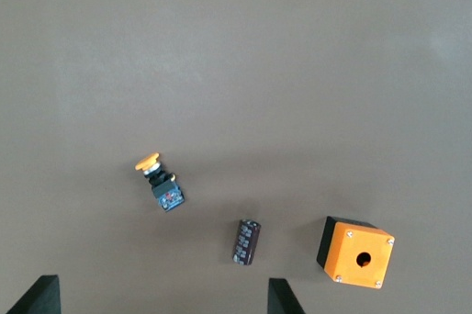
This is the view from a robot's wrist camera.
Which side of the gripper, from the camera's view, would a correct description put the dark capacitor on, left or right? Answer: right
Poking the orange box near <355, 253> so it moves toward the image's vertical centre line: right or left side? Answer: right
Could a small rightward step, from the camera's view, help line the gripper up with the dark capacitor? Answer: yes
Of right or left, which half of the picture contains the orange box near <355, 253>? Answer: right
